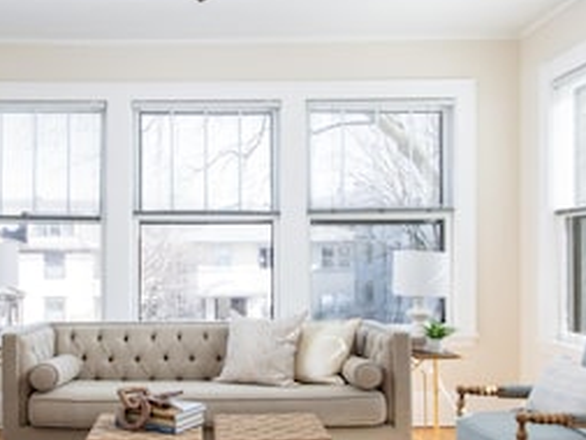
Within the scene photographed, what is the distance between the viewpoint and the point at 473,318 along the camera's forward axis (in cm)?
597

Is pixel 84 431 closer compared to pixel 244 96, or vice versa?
pixel 84 431

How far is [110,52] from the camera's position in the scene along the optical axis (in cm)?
591

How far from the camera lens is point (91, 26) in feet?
18.3

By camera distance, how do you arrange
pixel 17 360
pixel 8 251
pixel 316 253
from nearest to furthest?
pixel 17 360 < pixel 8 251 < pixel 316 253

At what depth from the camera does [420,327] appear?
211 inches

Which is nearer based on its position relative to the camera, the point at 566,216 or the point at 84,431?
the point at 84,431

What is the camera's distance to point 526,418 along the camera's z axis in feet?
10.9

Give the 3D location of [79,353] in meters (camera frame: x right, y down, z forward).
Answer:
(-1.31, 0.82, 5.00)

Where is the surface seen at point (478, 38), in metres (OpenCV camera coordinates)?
(1.28, -1.27, 6.07)

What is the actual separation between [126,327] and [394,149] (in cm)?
234

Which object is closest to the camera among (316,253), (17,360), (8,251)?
(17,360)

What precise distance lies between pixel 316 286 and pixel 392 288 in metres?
0.61

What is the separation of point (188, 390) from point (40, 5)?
2.55 meters

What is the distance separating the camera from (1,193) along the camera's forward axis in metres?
5.86

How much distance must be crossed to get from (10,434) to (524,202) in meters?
3.75

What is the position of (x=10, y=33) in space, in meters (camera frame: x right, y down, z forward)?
(-1.97, -1.29, 5.70)

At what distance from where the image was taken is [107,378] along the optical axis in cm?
496

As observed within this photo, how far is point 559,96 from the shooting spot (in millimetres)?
5517

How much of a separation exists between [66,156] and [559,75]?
3.35 meters

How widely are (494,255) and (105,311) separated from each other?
2789 mm

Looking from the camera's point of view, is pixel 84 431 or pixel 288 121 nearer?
pixel 84 431

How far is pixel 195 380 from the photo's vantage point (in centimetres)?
501
